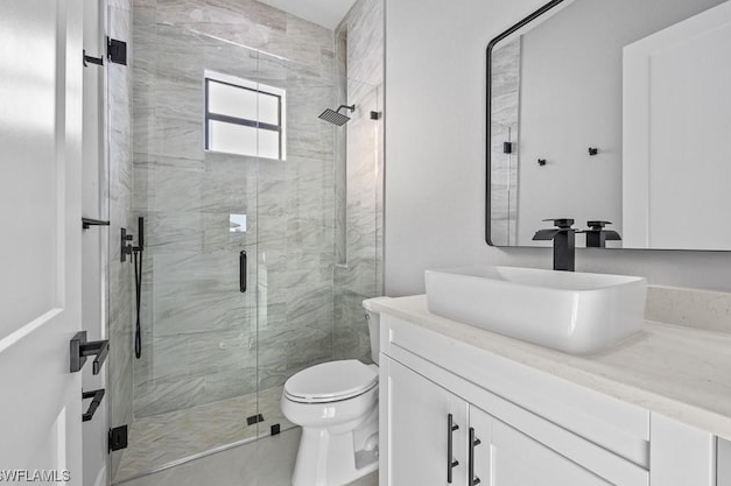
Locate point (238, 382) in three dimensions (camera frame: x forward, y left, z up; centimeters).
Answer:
(206, 76, -84)

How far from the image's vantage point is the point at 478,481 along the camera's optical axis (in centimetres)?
81

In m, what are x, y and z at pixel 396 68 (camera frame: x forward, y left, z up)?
(2.02, -0.18, 1.03)

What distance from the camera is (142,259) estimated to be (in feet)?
5.99

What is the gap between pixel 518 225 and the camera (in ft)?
4.29

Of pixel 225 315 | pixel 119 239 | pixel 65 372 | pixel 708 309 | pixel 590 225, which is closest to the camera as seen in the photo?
pixel 65 372

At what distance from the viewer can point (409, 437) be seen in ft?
3.51

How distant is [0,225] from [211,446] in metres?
1.82

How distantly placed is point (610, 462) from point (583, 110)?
100 centimetres

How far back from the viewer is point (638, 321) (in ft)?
2.58

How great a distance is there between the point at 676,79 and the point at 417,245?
45.6 inches

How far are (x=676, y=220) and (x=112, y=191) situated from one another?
6.83ft

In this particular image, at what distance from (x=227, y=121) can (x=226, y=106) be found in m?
0.09

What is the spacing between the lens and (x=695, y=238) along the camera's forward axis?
2.87 ft

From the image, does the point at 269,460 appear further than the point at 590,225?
Yes

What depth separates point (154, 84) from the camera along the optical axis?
1.89 m

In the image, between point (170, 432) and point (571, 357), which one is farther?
point (170, 432)

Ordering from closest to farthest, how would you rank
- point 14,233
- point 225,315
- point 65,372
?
point 14,233, point 65,372, point 225,315

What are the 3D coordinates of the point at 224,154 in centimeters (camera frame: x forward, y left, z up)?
(203, 84, 53)

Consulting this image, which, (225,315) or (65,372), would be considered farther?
(225,315)

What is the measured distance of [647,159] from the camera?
958mm

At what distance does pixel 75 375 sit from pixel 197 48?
6.28ft

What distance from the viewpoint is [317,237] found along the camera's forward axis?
2345mm
